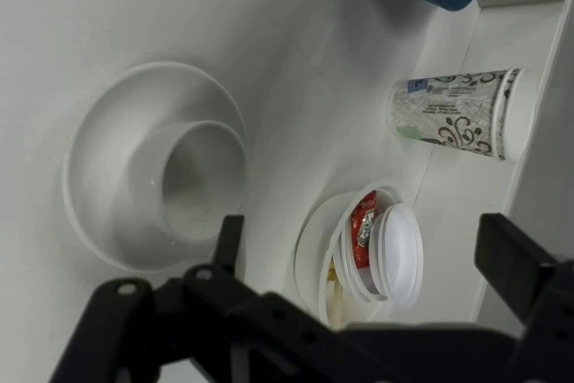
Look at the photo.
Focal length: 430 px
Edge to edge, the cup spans 7.9cm.
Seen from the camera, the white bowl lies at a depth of 36.6cm.
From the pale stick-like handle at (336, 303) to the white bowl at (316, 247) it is 4.9cm.
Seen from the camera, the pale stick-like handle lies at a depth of 36.2cm.
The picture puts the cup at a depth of 23.1cm.
